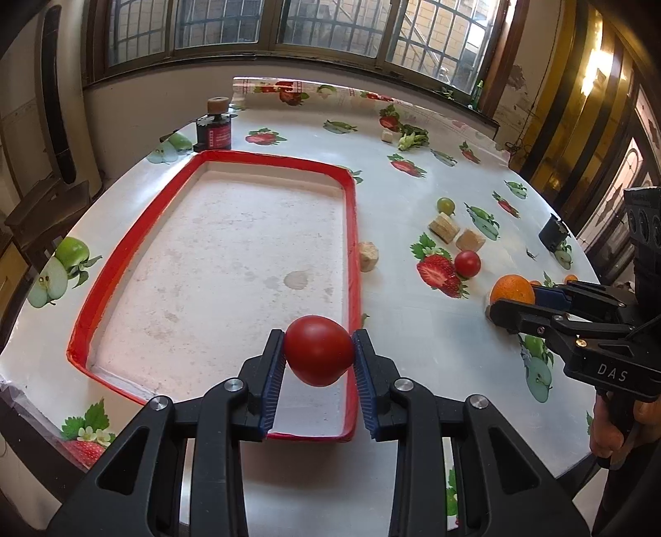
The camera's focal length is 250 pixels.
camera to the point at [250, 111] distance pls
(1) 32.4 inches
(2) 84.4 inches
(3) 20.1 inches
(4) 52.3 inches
3
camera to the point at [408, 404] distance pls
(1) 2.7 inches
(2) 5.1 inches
1
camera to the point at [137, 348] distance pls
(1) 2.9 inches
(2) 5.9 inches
2
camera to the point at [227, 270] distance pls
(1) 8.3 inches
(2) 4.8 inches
1
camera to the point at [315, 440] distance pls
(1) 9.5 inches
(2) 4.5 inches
2
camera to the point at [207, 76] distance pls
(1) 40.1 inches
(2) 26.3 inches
1
